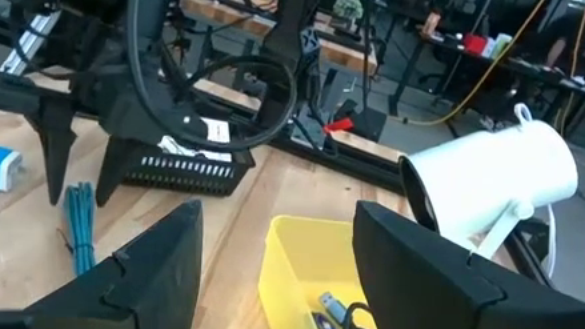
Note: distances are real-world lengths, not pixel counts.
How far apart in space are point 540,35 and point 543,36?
0.084ft

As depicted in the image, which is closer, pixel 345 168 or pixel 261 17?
pixel 345 168

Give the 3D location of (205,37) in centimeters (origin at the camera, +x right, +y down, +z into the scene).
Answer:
(-35.5, -51.6, 172.5)

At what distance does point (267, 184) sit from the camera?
55.9cm

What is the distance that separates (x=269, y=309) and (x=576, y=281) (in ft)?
8.951

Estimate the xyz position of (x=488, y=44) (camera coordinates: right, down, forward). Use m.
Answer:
(1.652, -1.024, 3.840)

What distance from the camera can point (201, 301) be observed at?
352 mm

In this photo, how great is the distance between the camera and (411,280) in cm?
7.9

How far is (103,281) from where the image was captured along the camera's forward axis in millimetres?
64

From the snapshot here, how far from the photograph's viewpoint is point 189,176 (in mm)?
459

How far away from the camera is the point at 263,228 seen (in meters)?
0.470

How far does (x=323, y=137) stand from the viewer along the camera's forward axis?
26.76 inches

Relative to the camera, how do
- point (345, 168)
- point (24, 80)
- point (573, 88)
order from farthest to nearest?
point (573, 88) > point (345, 168) > point (24, 80)

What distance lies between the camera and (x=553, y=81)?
155.65 inches

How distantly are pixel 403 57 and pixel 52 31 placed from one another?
13.858 ft

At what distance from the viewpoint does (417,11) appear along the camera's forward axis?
424.2 centimetres

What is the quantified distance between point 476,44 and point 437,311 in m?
4.197

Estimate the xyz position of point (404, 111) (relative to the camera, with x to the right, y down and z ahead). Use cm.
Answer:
(108.9, -53.1, 441.4)

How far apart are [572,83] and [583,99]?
38.0 centimetres

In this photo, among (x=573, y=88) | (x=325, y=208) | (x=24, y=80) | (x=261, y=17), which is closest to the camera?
(x=24, y=80)

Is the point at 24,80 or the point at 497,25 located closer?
the point at 24,80

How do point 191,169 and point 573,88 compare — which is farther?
point 573,88

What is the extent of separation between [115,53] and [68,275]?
0.175 metres
